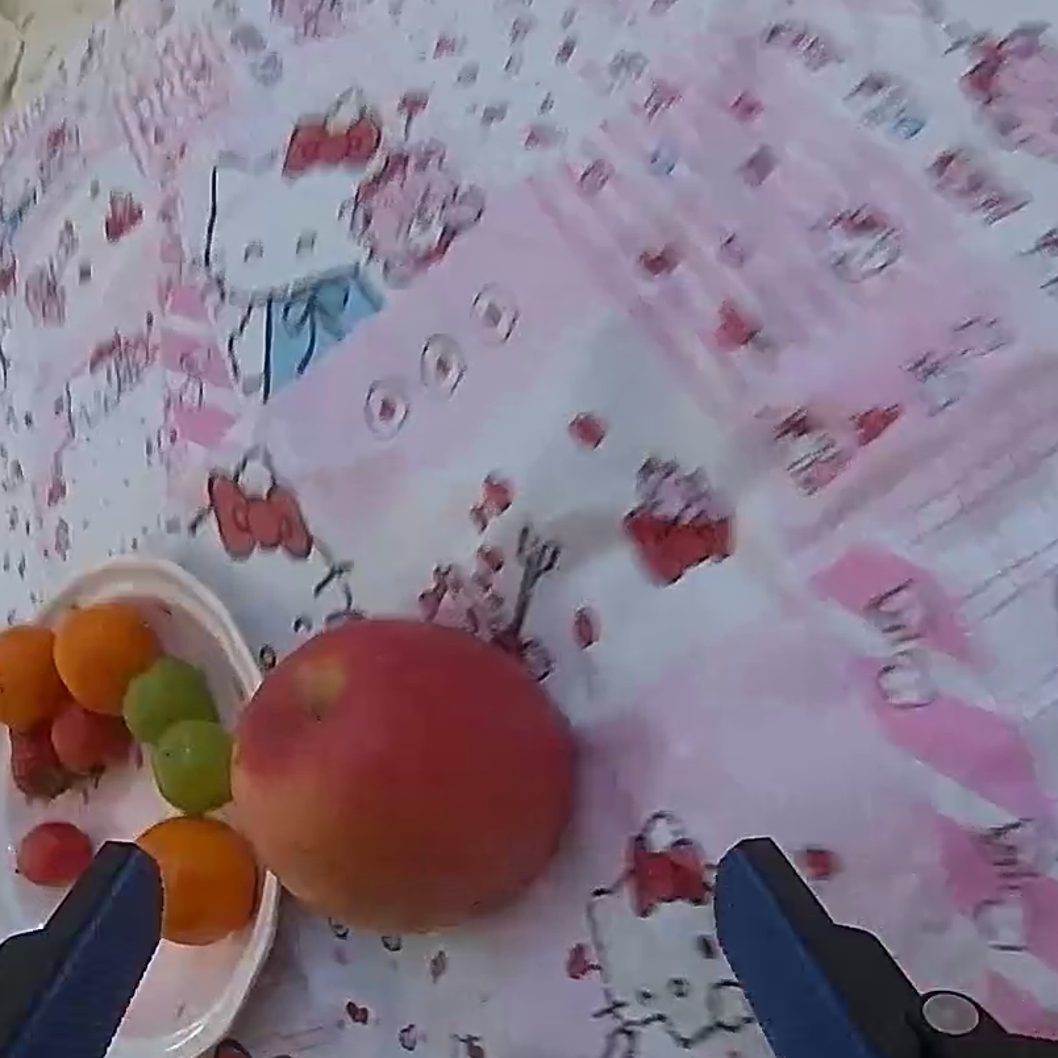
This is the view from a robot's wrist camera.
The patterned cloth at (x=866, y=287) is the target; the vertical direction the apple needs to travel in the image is up.
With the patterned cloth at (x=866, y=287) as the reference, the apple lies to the left in the picture.
